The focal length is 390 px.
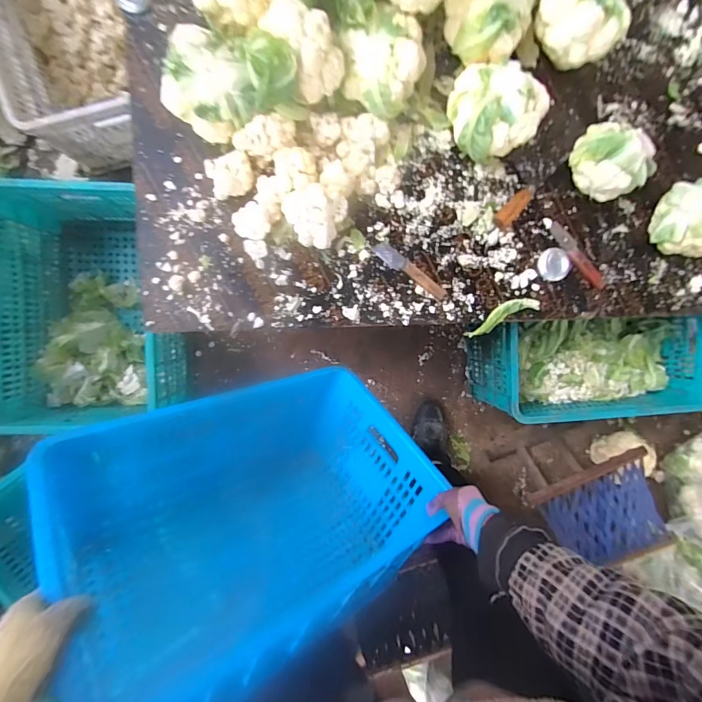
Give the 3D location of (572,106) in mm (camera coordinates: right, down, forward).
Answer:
(476, -525, 840)

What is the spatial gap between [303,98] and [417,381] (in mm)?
783

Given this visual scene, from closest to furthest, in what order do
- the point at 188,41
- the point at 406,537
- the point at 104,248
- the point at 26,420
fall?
the point at 188,41 < the point at 406,537 < the point at 26,420 < the point at 104,248

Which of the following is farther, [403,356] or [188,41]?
[403,356]

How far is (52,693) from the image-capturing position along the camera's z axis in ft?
1.845

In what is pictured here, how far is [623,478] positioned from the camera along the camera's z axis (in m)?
0.969

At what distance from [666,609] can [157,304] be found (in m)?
0.821

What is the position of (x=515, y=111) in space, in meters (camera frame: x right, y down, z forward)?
(0.284, -0.413, 0.675)

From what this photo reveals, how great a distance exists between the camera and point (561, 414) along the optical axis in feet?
3.323

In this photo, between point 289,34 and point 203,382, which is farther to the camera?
point 203,382

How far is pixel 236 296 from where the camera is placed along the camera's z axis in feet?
2.493

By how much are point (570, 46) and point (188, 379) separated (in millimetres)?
1149

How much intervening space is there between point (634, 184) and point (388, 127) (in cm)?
49.3

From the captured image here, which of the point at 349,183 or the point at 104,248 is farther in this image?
the point at 104,248

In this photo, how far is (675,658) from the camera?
296mm

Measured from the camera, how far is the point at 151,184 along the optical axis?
2.384 feet

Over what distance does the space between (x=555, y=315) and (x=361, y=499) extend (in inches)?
22.57

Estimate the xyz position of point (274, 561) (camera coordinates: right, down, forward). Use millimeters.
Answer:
(-158, 438, 814)

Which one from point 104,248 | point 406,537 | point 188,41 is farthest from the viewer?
point 104,248

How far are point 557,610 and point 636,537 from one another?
2.595 feet

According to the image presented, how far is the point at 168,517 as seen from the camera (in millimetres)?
731

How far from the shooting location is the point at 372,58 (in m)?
0.664

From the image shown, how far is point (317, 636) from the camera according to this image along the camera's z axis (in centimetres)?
77.8
